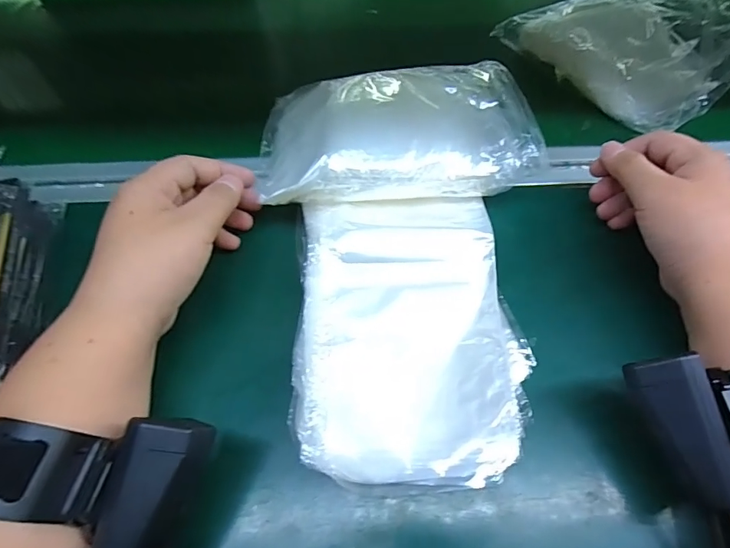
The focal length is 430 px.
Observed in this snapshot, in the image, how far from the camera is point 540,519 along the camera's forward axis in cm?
21.3

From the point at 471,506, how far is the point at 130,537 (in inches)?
6.07

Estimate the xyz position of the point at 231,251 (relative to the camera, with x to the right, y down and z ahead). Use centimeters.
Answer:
(-9.1, -1.6, 31.9)

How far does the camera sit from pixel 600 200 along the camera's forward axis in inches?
11.56

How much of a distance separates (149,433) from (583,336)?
0.24m

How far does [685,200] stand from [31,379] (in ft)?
1.12

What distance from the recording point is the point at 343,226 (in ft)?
0.95

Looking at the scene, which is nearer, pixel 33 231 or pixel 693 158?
pixel 693 158

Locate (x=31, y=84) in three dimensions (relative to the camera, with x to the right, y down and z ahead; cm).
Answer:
(-53.5, -30.9, 78.7)

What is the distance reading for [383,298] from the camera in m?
0.27

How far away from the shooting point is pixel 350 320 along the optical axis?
26.3 centimetres

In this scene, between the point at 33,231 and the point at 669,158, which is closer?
the point at 669,158

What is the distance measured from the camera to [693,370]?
0.598 feet

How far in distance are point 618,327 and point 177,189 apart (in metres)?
0.29

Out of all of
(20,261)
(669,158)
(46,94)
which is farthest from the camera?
(46,94)

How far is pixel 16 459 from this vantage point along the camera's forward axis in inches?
7.75

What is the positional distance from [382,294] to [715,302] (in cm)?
18.6

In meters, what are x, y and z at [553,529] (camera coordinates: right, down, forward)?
(0.097, 0.131, 0.210)

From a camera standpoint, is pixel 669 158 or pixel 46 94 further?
pixel 46 94

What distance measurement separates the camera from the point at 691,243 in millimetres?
218

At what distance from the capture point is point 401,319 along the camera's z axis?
26.4 cm

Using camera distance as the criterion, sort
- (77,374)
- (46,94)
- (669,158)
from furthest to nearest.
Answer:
1. (46,94)
2. (669,158)
3. (77,374)

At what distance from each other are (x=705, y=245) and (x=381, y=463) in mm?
208
